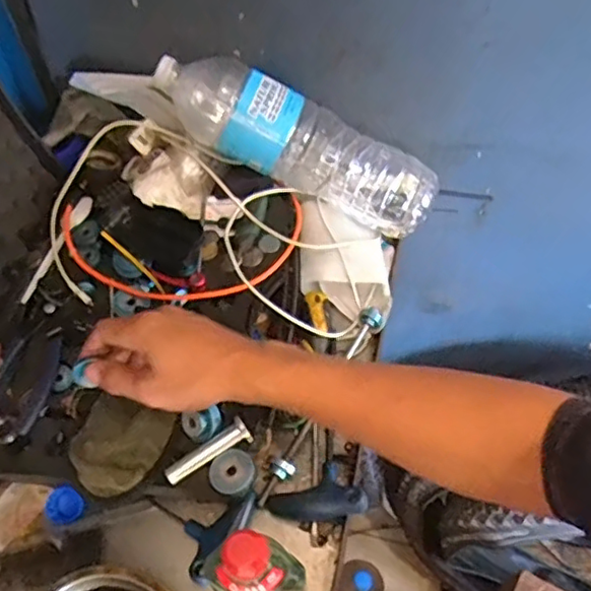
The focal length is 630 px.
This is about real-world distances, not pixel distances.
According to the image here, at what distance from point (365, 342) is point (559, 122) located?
294 mm

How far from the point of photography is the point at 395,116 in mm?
670

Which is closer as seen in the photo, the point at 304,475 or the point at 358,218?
the point at 304,475

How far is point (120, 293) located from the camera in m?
0.63

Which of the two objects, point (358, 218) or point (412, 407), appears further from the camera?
point (358, 218)

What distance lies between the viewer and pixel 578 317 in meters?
0.89

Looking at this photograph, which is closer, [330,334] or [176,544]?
[176,544]

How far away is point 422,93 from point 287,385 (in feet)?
1.17

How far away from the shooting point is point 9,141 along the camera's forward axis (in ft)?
2.09

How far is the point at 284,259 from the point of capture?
63.6 cm

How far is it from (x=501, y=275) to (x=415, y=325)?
182 millimetres

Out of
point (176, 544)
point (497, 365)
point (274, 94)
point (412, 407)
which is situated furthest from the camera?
point (497, 365)

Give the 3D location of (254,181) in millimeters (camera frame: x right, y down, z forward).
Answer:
(-45, -124, 683)

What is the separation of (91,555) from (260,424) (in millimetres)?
180

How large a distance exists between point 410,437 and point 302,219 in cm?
30.8

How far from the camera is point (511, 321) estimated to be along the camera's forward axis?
932 millimetres

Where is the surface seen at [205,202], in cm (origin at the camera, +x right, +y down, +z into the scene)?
(-9.7, -10.0, 67.6)

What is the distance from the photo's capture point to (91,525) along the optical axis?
549mm

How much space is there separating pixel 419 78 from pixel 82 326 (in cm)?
41.8

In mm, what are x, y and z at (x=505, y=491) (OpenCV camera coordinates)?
(140, 131, 419)

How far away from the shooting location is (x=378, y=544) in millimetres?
1336

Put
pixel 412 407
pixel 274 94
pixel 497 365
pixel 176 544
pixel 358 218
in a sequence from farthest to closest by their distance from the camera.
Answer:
pixel 497 365 > pixel 358 218 > pixel 274 94 > pixel 176 544 > pixel 412 407

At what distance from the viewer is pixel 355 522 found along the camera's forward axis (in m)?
1.35
